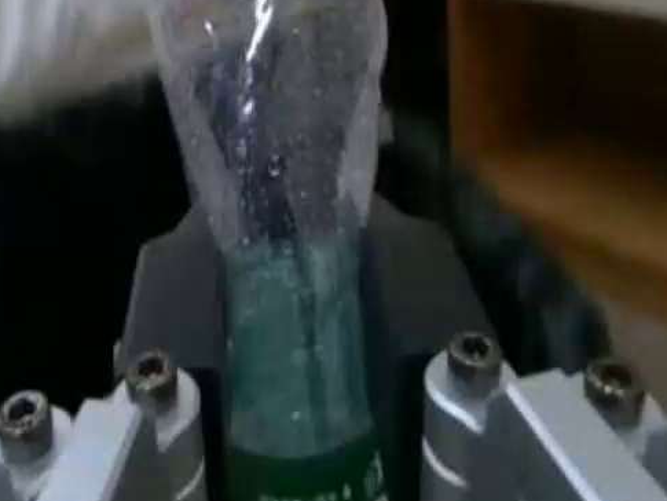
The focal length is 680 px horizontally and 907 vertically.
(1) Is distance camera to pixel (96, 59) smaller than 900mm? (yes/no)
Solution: yes
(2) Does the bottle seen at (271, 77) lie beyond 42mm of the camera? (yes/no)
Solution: yes
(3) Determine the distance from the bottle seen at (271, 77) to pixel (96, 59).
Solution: 525mm
